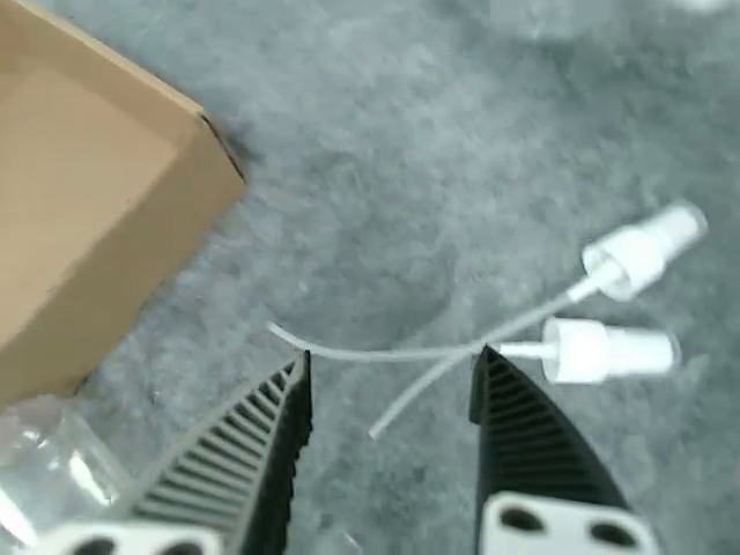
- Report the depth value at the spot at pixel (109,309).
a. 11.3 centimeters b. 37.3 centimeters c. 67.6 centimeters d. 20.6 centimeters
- d. 20.6 centimeters
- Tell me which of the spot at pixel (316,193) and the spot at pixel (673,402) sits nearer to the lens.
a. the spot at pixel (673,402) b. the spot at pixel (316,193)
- a. the spot at pixel (673,402)
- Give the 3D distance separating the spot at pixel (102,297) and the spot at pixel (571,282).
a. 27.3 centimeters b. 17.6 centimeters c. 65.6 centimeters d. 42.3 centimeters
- b. 17.6 centimeters
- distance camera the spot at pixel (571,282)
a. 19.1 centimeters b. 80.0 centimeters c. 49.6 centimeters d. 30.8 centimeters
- a. 19.1 centimeters
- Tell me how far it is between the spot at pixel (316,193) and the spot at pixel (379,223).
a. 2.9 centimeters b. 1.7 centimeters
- a. 2.9 centimeters
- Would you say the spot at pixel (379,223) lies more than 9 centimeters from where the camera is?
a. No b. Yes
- b. Yes
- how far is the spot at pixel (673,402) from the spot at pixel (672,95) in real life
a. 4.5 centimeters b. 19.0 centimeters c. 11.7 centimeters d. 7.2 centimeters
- c. 11.7 centimeters
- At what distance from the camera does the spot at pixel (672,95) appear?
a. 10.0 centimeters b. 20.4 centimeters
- b. 20.4 centimeters
